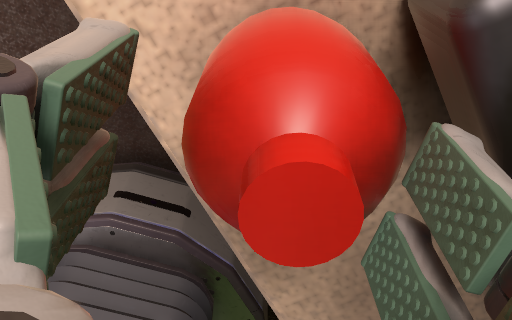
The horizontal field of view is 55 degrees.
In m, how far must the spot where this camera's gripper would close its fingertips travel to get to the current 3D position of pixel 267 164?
0.023

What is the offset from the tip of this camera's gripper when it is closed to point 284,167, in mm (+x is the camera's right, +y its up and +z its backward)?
(4, 3, 26)

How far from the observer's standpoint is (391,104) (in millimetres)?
129

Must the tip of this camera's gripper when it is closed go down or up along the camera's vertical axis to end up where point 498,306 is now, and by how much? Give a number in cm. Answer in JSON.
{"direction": "down", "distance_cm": 2.4}

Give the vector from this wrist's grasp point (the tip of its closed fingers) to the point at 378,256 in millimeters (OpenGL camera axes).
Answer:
(34, -24, -15)

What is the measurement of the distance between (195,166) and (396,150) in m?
0.054

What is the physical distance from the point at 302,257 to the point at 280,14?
7.9cm

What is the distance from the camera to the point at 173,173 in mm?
1005

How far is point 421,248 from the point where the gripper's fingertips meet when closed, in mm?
46

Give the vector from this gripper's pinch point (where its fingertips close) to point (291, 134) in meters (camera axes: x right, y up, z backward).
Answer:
(0.007, 0.011, 0.014)

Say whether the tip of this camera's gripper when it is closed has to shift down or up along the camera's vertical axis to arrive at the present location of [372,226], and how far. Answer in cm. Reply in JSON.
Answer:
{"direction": "down", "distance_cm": 2.5}

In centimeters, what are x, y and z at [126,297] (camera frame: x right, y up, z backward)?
(-19.8, -21.0, -75.0)

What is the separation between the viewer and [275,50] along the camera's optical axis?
124mm

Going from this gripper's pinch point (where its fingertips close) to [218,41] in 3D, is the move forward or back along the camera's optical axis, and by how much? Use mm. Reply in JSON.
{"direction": "forward", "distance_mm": 53}

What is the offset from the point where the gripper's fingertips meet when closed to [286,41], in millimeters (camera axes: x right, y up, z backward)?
(6, 35, 4)

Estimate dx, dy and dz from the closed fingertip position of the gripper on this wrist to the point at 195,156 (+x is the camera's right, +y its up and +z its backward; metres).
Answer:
(-0.018, 0.006, -0.002)

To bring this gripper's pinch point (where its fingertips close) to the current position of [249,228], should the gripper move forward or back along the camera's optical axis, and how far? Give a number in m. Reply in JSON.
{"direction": "back", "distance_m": 0.018}

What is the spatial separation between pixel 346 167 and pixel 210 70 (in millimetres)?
48

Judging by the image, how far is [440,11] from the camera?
0.431ft

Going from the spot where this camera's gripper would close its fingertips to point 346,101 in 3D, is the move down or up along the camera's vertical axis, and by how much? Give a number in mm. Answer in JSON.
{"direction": "up", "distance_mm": 19}
